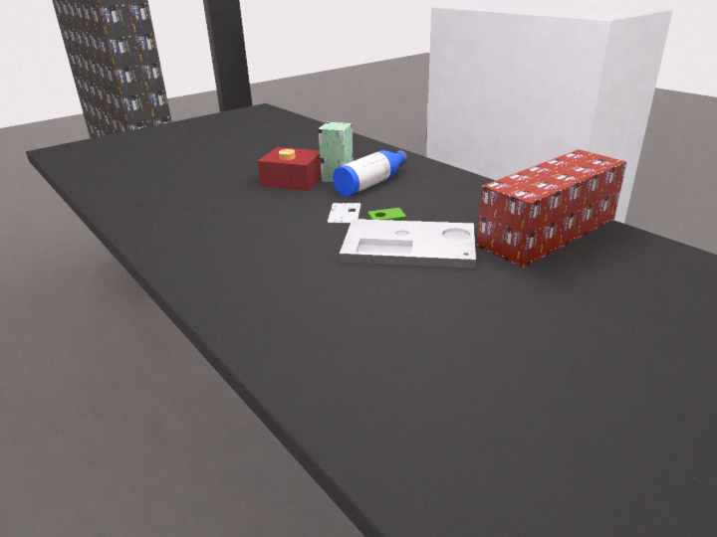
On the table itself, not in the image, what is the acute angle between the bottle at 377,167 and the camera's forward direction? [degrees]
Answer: 43 degrees
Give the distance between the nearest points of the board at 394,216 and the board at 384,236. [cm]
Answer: 0.8 cm
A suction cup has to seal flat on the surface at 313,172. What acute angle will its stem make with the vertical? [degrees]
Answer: 90 degrees
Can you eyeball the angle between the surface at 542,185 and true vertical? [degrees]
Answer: 90 degrees
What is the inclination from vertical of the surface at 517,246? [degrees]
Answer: 0 degrees
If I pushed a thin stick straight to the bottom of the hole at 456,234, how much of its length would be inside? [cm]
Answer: 0.6 cm
